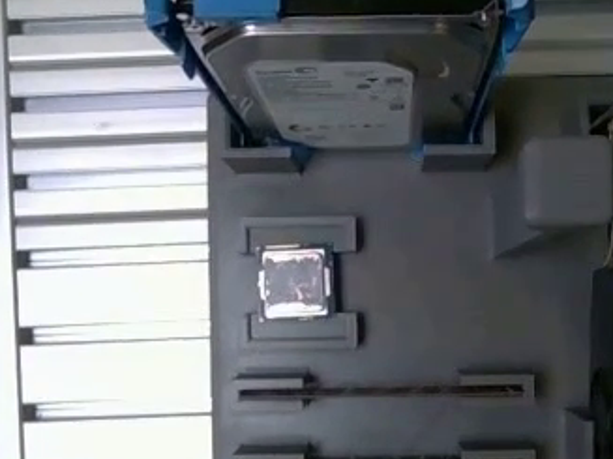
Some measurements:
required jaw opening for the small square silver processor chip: 1.4 in
